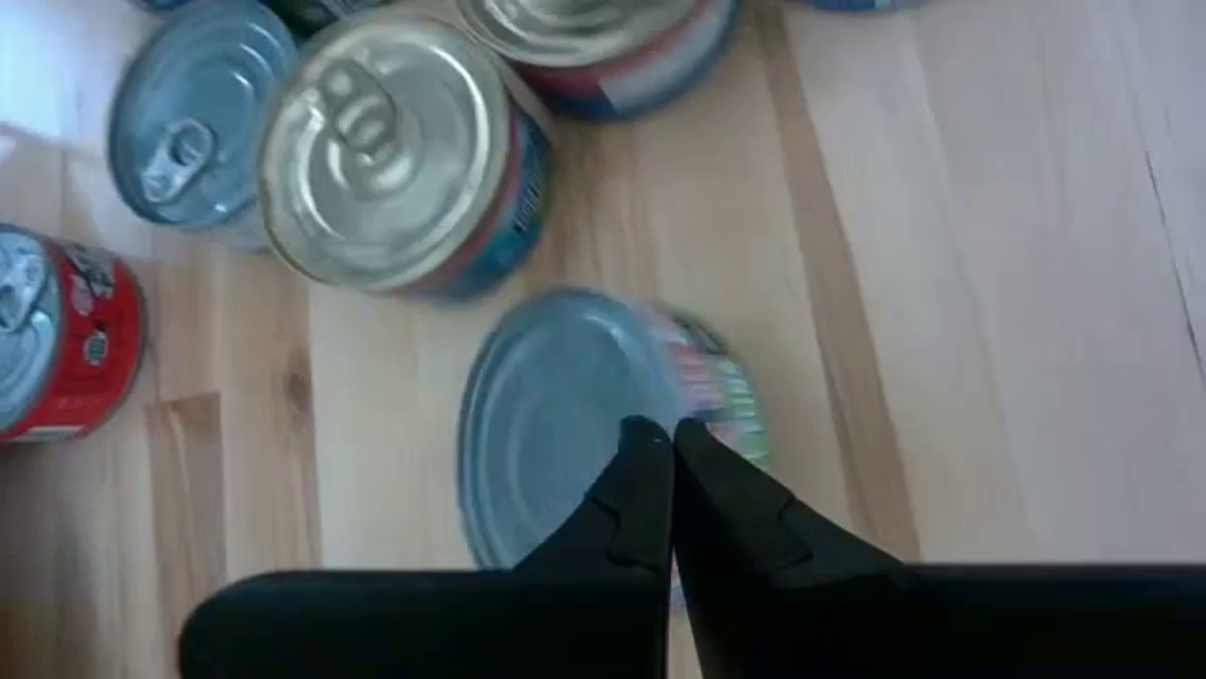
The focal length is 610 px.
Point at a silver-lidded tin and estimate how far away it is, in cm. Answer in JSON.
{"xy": [211, 65], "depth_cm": 21.6}
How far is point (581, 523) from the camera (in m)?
0.068
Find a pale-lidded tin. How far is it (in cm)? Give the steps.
Position in the image: (404, 157)
Edge pixels: (265, 135), (547, 168)
Apparent size = √((547 − 265)² + (168 − 135)²) = 284 px
Actual size ≈ 8.8 cm
Distance from the camera = focal length × actual size / apparent size = 610 × 8.8 / 284 = 18.9 cm
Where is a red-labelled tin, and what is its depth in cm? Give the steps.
Position in the image: (72, 314)
Edge pixels: (72, 244), (72, 436)
Apparent size = 436 − 244 = 192 px
Actual size ≈ 7.6 cm
Distance from the camera = focal length × actual size / apparent size = 610 × 7.6 / 192 = 24.1 cm
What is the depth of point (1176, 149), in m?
0.159
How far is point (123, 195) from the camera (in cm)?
21.7
